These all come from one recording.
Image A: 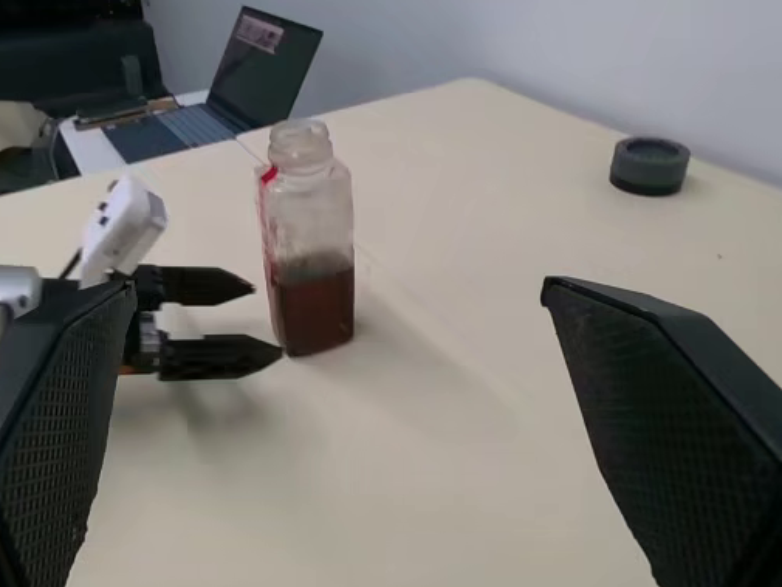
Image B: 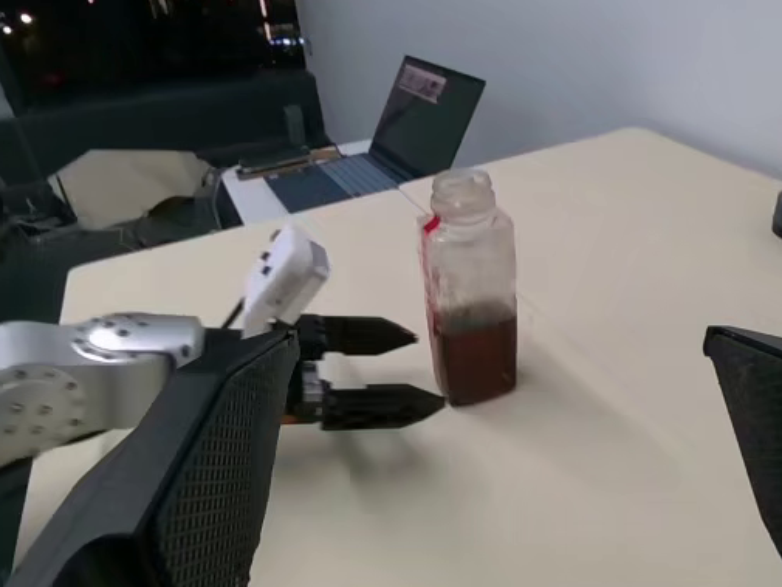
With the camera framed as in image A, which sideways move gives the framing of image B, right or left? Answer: left
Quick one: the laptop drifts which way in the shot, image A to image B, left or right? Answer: right
